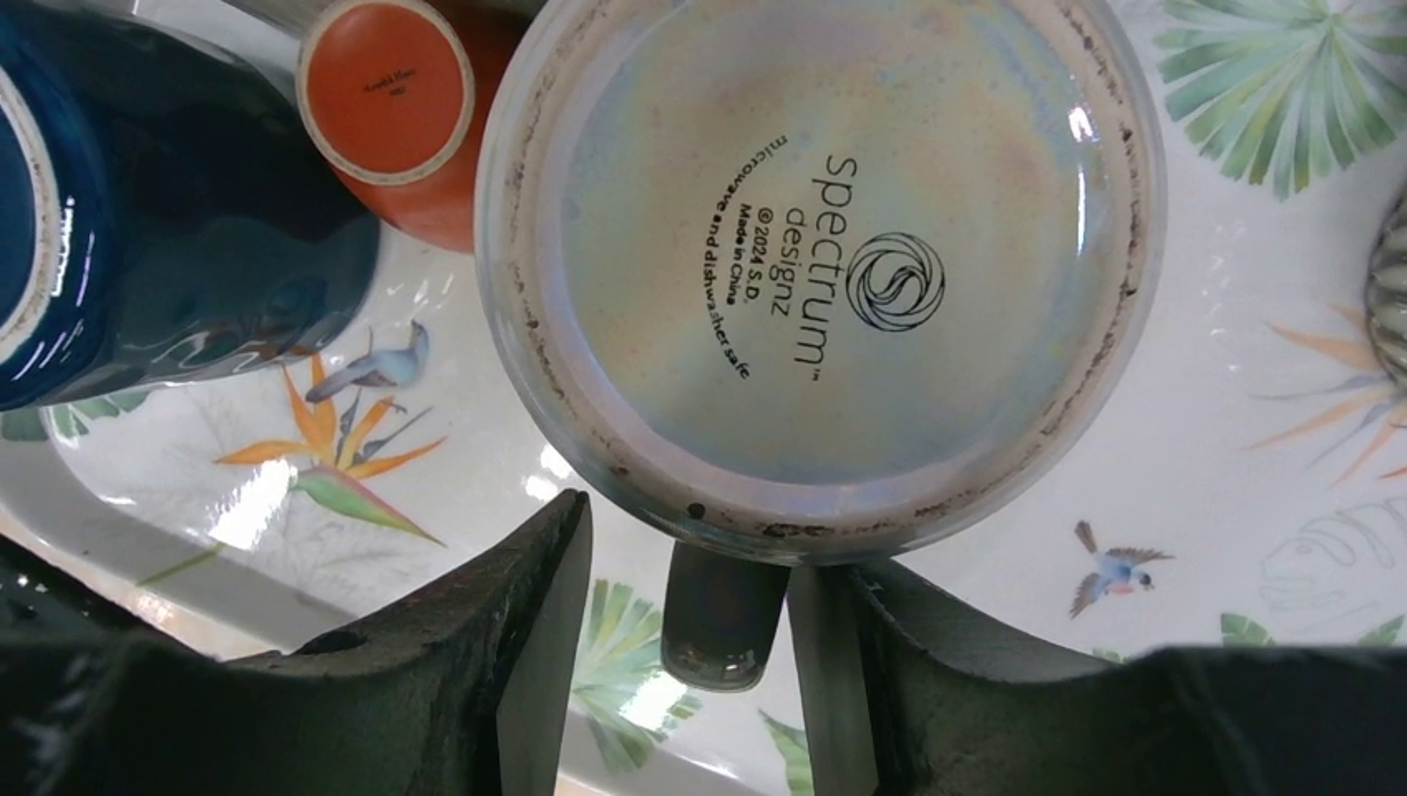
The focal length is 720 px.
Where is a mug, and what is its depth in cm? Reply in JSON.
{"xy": [818, 208], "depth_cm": 8.8}
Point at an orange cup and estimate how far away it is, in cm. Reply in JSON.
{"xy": [402, 65], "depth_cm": 14.4}
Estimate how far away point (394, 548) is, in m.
0.23
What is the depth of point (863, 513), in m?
0.09
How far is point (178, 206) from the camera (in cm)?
13.8
